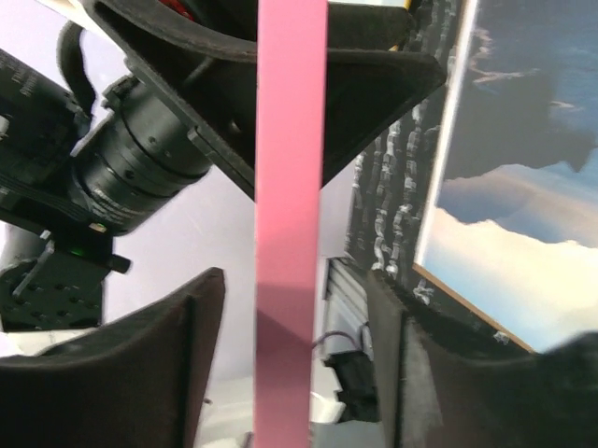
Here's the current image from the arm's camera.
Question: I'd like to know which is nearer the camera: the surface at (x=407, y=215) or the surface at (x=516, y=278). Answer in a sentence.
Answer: The closer one is the surface at (x=516, y=278).

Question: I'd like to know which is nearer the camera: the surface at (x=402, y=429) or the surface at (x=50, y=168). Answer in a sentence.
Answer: The closer one is the surface at (x=402, y=429).

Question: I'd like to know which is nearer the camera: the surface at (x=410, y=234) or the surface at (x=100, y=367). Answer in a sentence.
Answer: The closer one is the surface at (x=100, y=367).

